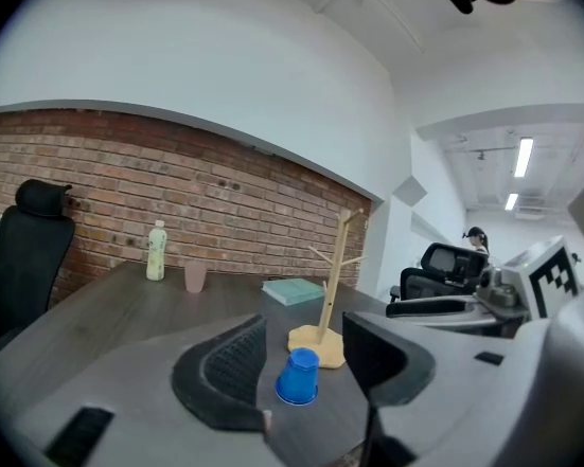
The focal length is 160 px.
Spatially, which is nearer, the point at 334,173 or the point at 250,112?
the point at 250,112

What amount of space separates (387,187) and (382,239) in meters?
0.43

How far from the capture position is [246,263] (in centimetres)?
83.8

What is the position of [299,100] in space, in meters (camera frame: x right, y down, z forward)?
(0.031, -0.757, 0.747)

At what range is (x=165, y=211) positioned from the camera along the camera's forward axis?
0.64m

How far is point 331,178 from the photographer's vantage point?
995 mm

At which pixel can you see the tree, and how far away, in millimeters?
[330, 302], 341 millimeters

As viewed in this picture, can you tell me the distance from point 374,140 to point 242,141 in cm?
99.2

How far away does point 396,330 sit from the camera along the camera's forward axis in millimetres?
66

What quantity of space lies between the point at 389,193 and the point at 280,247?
0.95 meters

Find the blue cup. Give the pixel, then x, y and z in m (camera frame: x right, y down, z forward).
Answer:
(299, 376), at (0.008, 0.217, 0.194)

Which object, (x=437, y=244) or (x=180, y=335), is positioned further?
(x=437, y=244)

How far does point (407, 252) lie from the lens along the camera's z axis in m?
1.27

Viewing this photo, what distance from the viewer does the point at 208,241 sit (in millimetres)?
744

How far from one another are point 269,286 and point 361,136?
115.6cm

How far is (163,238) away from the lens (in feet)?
1.67

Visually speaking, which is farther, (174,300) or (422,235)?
(422,235)

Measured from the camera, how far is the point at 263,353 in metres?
0.10

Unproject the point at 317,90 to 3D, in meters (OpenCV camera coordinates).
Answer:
(0.145, -0.899, 0.792)
